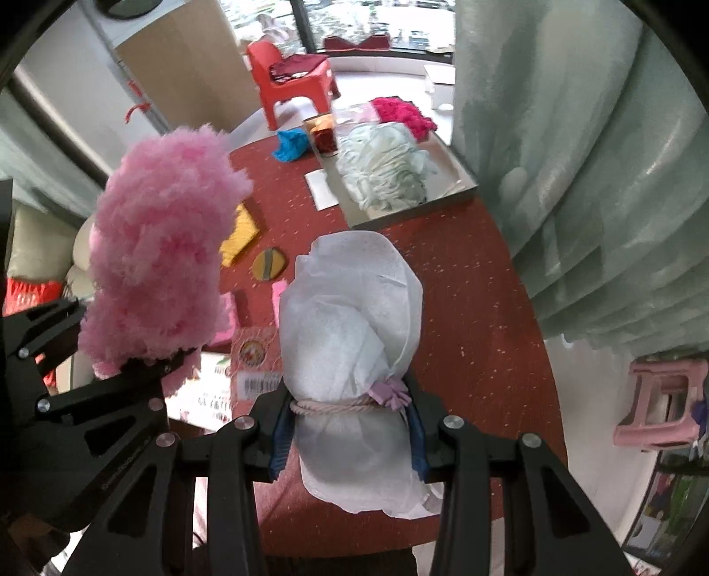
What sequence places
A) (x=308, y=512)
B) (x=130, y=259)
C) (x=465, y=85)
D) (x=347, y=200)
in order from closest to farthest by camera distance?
(x=130, y=259) → (x=465, y=85) → (x=308, y=512) → (x=347, y=200)

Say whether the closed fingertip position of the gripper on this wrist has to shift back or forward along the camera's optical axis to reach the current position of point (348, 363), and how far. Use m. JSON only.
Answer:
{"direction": "back", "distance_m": 0.037}

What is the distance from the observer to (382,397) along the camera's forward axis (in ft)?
0.289

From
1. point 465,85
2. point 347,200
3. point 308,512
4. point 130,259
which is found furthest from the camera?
point 347,200

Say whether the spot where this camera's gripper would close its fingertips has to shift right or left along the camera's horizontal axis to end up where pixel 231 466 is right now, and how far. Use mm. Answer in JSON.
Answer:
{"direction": "left", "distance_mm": 31}

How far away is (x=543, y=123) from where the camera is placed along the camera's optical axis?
0.711 ft

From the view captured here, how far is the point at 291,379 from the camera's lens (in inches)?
3.74

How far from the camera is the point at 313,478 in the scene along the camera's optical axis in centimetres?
8.6

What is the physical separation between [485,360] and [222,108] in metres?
1.692

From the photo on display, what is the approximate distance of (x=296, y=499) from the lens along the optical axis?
27.4cm

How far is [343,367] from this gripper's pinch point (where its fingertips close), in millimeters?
40

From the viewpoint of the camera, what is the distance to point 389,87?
1.258 metres

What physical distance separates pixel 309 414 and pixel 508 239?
41.2 cm

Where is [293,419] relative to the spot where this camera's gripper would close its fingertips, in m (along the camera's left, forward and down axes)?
(0.021, -0.035, 0.007)

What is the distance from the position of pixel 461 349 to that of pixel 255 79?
1.430 meters

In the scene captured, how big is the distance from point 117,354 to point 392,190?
0.306m

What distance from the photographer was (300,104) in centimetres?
131.6

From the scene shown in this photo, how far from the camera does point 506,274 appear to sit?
12.62 inches

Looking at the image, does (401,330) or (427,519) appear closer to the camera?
(401,330)

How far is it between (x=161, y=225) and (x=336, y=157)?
408 millimetres

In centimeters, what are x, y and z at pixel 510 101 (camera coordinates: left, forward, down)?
(-20.1, 22.2, -24.7)

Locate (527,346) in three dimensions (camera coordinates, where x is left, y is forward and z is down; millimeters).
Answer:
(-228, 289, 56)

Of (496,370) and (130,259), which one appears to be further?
(496,370)

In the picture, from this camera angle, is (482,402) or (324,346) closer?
(324,346)

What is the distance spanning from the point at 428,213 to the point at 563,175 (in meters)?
0.201

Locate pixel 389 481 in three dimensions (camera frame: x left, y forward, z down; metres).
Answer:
(-0.015, 0.084, 0.066)

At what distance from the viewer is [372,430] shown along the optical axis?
0.289 ft
